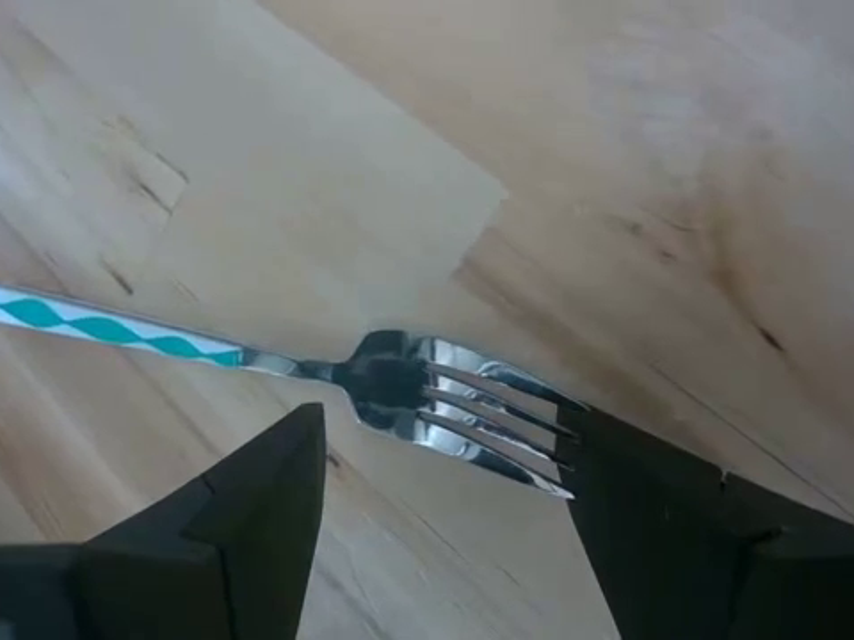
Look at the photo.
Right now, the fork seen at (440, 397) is 0.4 inches from the gripper tips.
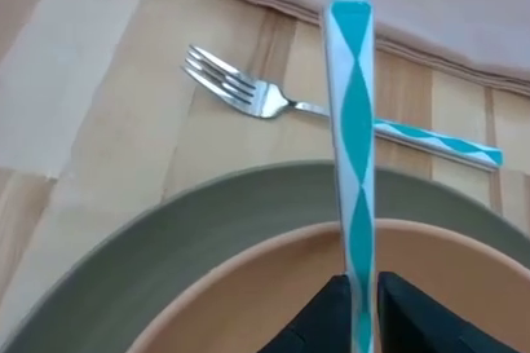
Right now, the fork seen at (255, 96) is 5.9 inches from the gripper tips.
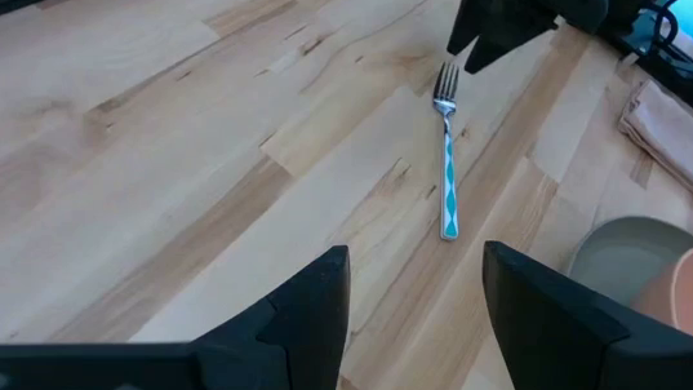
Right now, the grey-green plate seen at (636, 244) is 13.6 inches from the gripper tips.
